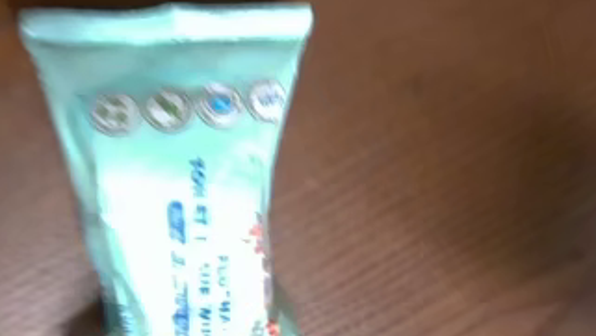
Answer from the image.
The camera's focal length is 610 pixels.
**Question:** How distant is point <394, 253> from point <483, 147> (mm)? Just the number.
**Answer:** 53

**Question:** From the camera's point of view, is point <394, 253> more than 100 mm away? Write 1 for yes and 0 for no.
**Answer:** 1

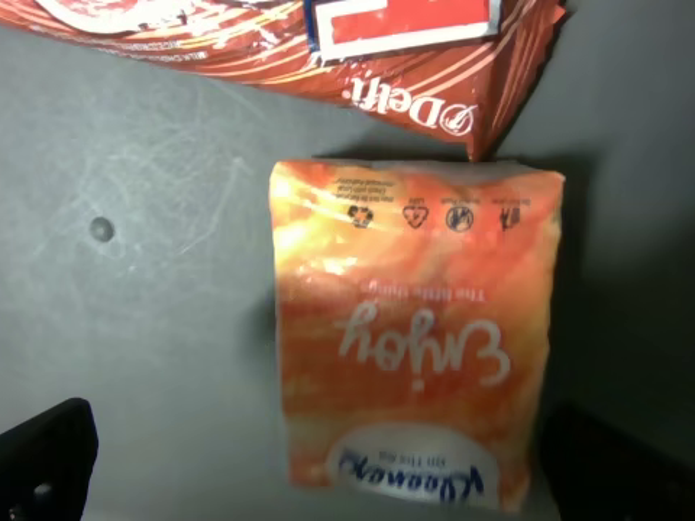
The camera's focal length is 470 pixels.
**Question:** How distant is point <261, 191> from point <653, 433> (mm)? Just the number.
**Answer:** 109

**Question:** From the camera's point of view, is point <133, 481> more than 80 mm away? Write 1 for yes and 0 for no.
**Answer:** 1

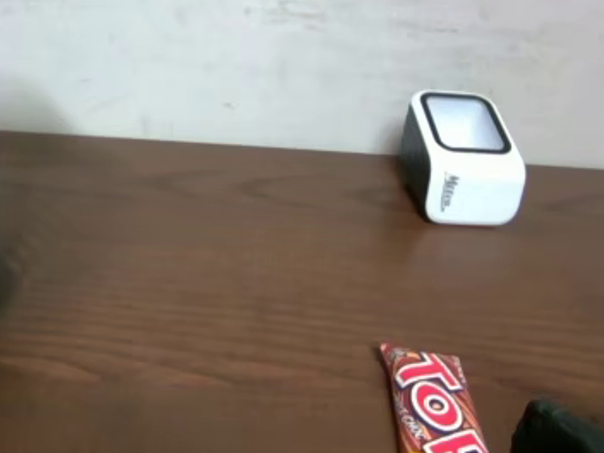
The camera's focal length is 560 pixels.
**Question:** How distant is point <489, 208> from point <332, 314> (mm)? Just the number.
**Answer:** 208

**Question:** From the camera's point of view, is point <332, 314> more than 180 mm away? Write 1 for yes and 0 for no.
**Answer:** 1

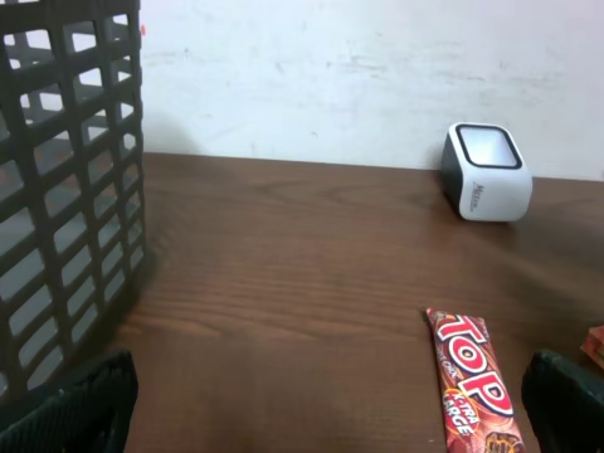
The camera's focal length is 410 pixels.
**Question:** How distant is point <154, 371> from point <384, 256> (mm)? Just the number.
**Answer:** 241

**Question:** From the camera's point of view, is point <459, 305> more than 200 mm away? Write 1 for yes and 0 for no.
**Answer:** 1

